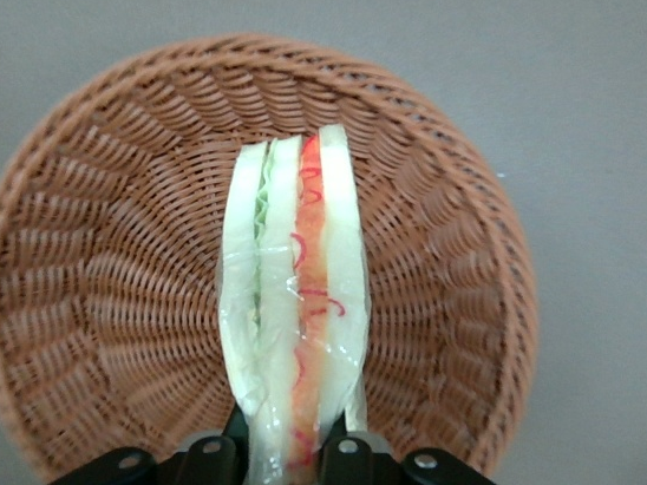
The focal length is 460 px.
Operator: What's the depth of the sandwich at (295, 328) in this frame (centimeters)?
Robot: About 14.4 centimeters.
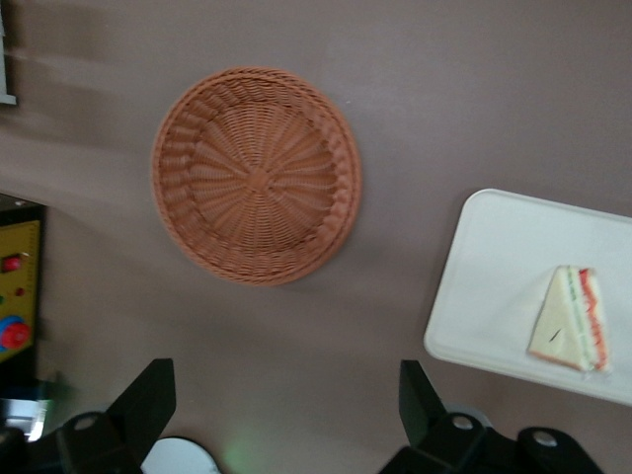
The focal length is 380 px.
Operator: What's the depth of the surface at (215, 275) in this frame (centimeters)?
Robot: About 55.3 centimeters.
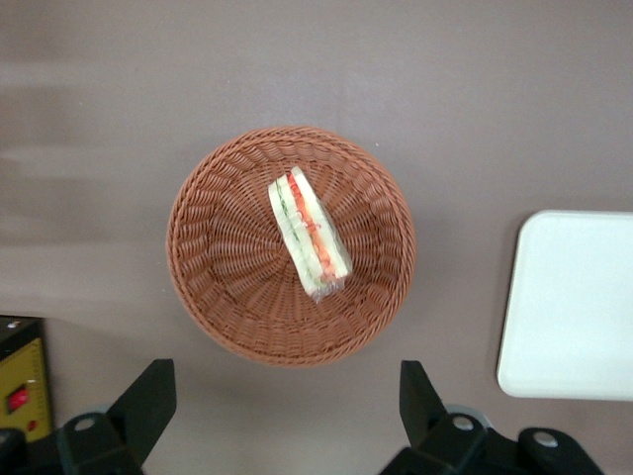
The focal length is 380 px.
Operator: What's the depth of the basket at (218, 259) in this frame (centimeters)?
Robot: About 49.9 centimeters.
